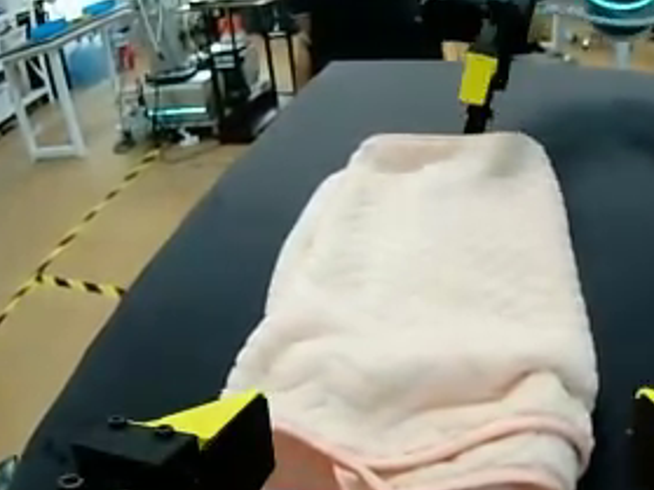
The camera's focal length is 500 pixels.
(1) Of point 523,479 and point 242,423, which lies nearer to the camera? Return JSON.
Solution: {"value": "point 242,423"}
(2) depth from camera for point 162,85
Answer in mm. A rough figure will do. Return JSON.
Solution: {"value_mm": 2412}
(3) Between point 134,465 and point 24,268, how much farther out is the latter in mm? A rough figure will do. Return JSON.
Solution: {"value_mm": 1759}
(4) What is the distance between the camera and point 650,287 in mm? A rough figure will do. Return JSON.
Solution: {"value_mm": 294}
(5) In this picture, how far from the camera is point 184,69 in mm? A rough figure will do. Return JSON.
Solution: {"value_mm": 2464}
